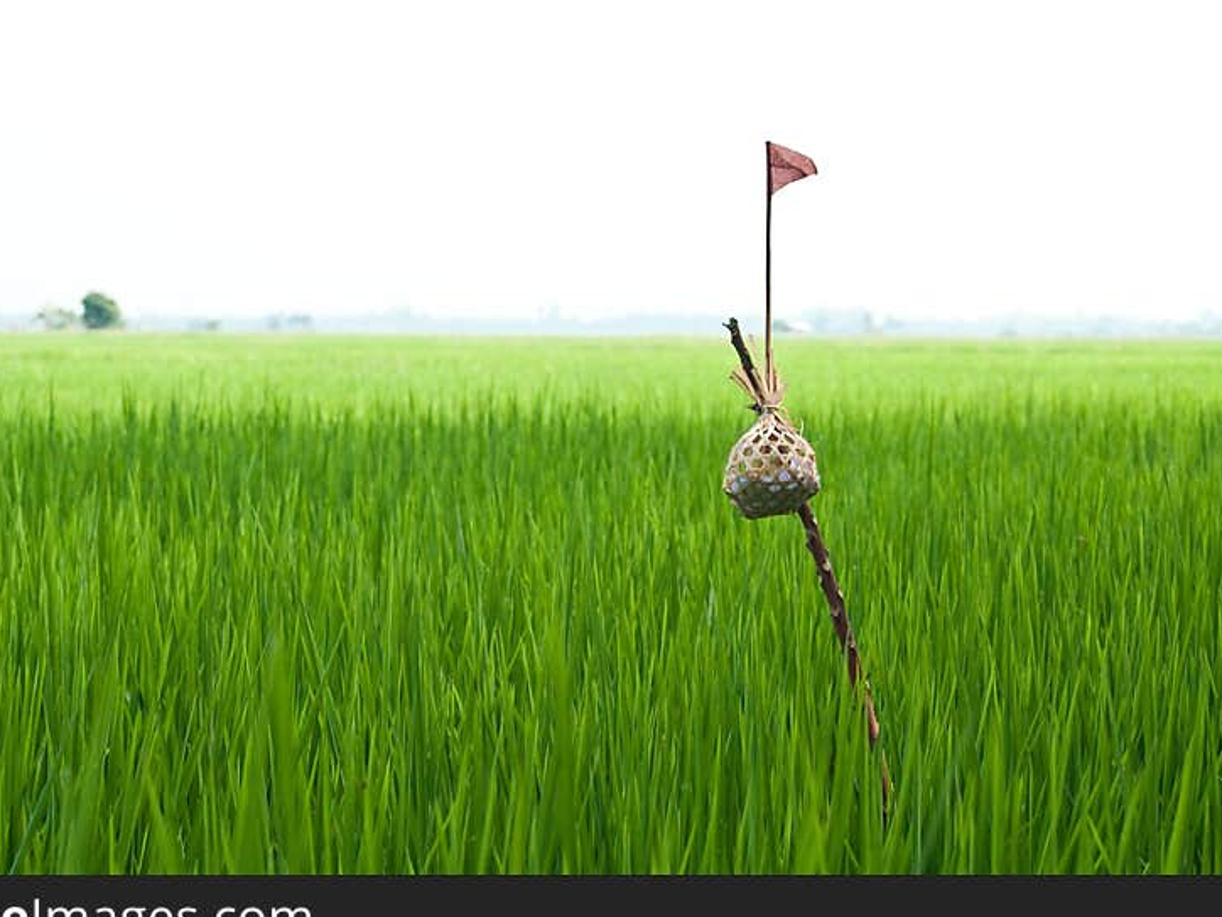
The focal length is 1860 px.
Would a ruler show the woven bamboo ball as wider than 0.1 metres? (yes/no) yes
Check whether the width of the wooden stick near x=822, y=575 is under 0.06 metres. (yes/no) yes
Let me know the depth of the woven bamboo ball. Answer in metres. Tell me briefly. Close to 2.91 metres.
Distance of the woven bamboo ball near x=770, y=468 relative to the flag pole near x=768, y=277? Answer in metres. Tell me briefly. ~0.30 metres
